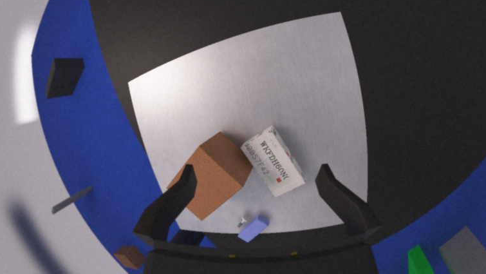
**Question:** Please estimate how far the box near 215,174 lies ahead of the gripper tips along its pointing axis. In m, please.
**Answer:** 0.051m

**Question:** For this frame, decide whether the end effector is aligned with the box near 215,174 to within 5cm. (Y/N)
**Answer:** N

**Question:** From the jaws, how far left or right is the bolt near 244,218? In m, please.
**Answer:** left 0.015m

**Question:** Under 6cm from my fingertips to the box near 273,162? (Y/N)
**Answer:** N

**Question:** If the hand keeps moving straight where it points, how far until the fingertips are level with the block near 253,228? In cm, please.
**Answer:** 3.9cm

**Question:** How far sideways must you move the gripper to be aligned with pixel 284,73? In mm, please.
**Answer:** right 44mm

